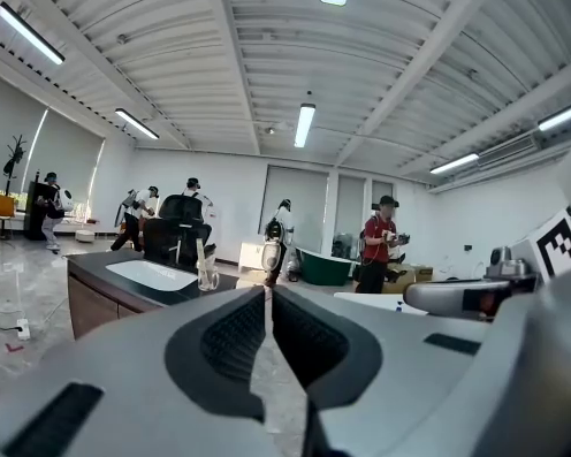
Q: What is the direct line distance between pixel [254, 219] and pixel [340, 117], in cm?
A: 273.3 cm
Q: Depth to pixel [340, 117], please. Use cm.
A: 237.4 cm
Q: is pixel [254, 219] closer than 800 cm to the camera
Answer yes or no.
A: Yes
